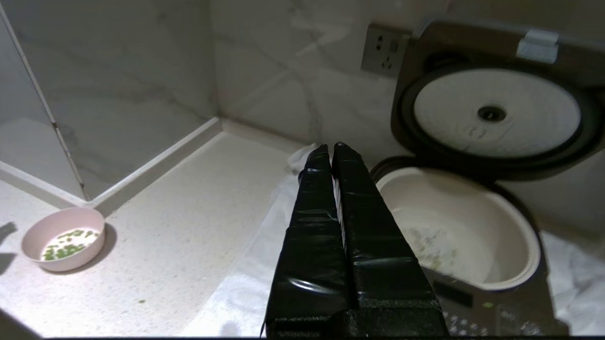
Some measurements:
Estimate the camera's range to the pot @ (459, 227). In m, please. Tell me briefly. Roughly 0.556 metres from the viewpoint.
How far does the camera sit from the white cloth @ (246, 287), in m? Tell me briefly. Estimated at 0.545 metres.
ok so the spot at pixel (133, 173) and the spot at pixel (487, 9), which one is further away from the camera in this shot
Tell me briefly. Farther: the spot at pixel (133, 173)
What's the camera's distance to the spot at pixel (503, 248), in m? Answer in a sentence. The spot at pixel (503, 248) sits about 0.488 metres away.
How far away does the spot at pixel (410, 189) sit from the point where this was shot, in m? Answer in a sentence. Its depth is about 0.565 metres.
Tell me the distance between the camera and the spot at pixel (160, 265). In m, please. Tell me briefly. Roughly 0.571 metres from the viewpoint.
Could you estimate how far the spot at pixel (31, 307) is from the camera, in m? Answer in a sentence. I'd say 0.501 metres.
